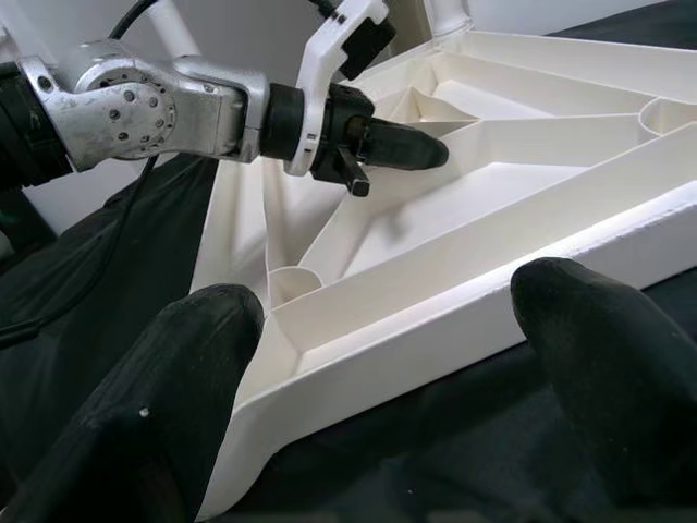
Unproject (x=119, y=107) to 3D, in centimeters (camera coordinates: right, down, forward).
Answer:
(-11.7, -7.4, 21.9)

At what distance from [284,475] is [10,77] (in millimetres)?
218

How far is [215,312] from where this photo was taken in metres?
0.079

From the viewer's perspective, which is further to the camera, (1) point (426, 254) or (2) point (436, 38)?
(2) point (436, 38)

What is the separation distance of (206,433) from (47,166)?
21.1cm

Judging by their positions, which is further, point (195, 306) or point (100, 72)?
point (100, 72)

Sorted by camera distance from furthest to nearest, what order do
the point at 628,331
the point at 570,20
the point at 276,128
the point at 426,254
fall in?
the point at 570,20 > the point at 276,128 > the point at 426,254 > the point at 628,331

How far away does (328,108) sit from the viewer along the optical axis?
261 mm

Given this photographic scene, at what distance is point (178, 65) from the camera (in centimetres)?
23.6

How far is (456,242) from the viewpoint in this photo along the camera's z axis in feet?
0.606

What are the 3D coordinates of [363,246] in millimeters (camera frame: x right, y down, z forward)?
(8, -5, 282)

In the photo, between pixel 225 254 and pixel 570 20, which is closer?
pixel 225 254

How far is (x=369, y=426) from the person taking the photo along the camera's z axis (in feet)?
0.583

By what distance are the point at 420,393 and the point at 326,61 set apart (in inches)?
7.31

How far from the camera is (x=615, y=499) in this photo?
0.068m

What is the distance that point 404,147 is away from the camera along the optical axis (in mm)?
281

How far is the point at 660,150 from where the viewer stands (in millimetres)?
172

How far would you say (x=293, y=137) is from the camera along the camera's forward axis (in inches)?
10.24

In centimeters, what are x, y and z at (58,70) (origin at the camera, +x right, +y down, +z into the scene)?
(-14.7, -9.2, 21.8)

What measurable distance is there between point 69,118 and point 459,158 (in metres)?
0.233

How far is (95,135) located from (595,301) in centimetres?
23.5

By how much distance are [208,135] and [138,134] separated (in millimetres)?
37

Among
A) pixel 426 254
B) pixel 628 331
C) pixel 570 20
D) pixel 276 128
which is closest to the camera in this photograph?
pixel 628 331
